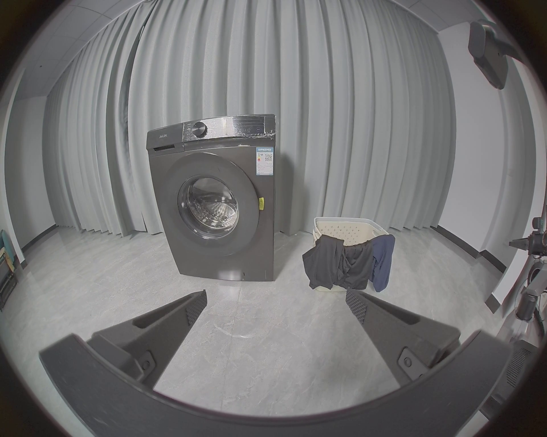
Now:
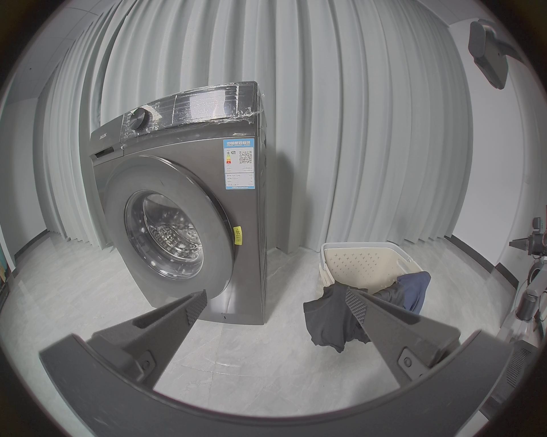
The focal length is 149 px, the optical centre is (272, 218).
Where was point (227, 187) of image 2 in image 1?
[257, 174]
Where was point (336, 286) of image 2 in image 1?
[323, 237]
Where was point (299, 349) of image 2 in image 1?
[301, 298]
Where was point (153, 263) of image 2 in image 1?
[195, 230]
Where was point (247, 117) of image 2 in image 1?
[270, 136]
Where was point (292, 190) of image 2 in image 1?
[292, 183]
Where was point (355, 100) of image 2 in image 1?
[342, 111]
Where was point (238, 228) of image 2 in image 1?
[262, 198]
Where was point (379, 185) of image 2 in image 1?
[363, 179]
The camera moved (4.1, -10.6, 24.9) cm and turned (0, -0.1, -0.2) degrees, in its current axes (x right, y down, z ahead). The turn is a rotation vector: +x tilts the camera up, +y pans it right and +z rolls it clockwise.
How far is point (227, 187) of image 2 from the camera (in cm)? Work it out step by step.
Match in image 1: (257, 174)
Lens distortion: small
With the camera's turn undone = (257, 174) rotated by (0, 0.1, 0.2) degrees = (257, 174)
Disparity in x = 257 - 227 = 30 px
Pixels from centre = 257 - 272 = -15 px
Depth = (focal length * move right - pixels from centre * move ahead) / disparity = (149 * 4.1 - (-15) * 24.9) / 30 = (610.9 - (-373.5)) / 30 = 984.4 / 30 = 32.8 cm
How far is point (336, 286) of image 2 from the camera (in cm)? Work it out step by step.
Match in image 1: (323, 237)
Lens distortion: too large to triangulate
Depth by eye ~ 36.1 cm
